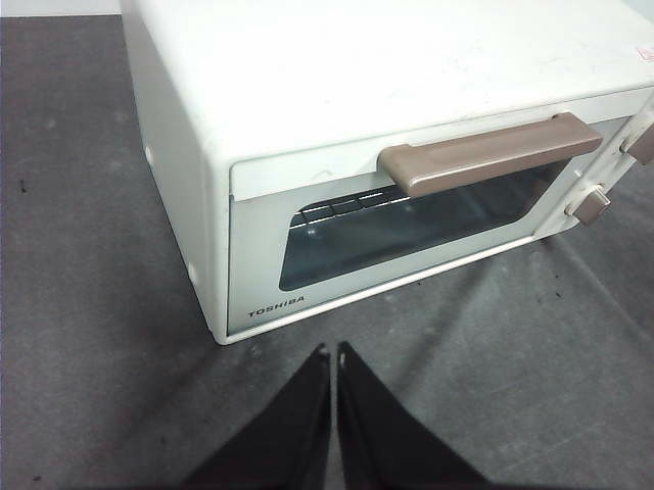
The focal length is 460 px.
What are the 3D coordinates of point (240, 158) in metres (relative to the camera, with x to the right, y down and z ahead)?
(-0.038, -0.035, 0.186)

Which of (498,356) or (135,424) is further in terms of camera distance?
(498,356)

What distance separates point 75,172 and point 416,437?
0.44 m

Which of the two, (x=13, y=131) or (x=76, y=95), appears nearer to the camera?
(x=13, y=131)

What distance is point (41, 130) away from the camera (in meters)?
0.45

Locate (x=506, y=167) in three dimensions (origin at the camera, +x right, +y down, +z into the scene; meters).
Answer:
(0.087, -0.040, 0.238)

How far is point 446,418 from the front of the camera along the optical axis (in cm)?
34.8

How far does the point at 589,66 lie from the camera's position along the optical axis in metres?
0.28

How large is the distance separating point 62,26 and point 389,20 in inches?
18.94

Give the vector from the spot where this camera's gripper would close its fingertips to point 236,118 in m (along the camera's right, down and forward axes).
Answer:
(-0.041, -0.080, 0.060)

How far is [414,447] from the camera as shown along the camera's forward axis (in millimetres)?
73

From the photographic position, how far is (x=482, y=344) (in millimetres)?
394

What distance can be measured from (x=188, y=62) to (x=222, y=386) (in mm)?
220

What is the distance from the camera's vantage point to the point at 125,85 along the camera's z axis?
0.52 meters

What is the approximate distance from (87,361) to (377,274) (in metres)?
0.21

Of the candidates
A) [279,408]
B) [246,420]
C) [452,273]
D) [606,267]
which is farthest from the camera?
[606,267]

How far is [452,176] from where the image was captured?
22.0cm

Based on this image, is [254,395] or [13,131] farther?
[13,131]

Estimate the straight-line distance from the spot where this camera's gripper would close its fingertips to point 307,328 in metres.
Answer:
0.24

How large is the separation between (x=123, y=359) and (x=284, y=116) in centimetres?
22.8

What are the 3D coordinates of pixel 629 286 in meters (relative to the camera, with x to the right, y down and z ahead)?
(0.297, 0.041, 0.470)

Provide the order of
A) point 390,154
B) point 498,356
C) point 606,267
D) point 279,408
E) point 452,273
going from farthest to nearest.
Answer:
point 606,267 > point 452,273 > point 498,356 > point 390,154 > point 279,408

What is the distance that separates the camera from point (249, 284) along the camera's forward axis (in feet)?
0.90

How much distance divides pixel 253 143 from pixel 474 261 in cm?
31.9

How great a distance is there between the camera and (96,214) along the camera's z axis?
0.40 m

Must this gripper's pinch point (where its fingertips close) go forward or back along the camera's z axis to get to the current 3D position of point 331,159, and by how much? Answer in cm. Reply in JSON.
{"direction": "forward", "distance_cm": 7.9}

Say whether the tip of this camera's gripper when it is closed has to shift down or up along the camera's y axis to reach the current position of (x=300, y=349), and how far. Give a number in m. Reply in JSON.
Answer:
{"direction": "down", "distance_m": 0.054}
